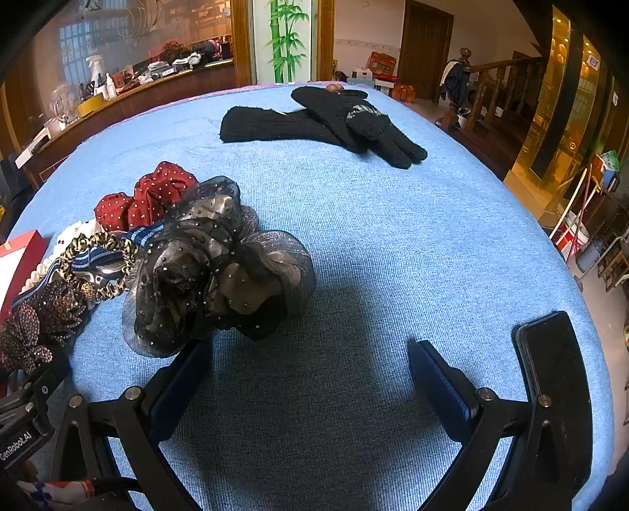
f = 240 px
<question>In this image, is pixel <220, 141> over 7 inches away from the camera?</question>
<answer>yes</answer>
<question>How much further from the camera does pixel <428, 160> appear to be than pixel <353, 179>? Answer in inches. Tell me briefly.</question>
<answer>1.4 inches behind.</answer>
<question>Please tell me the depth of pixel <147, 360> as seen from the camera. Answer in inches. Answer in a sentence.</question>
<answer>It's roughly 4.2 inches from the lens.</answer>
<question>As seen in the photo, which lies farther from the camera: pixel <394, 440> or pixel <106, 301>? Answer in a sentence.</question>
<answer>I'd go with pixel <106, 301>.</answer>
<question>how far apart pixel <147, 360> and pixel <394, 440>
Answer in inches. Answer in a sentence.</question>
<answer>My estimate is 5.3 inches.</answer>
<question>How far does pixel <106, 301> sit from pixel <353, 179>? Answer in inches. Tell me briefly.</question>
<answer>Around 8.8 inches, point to point.</answer>
<question>Pixel <388, 295>: more than 12 inches from the lens or not?</question>
<answer>no</answer>
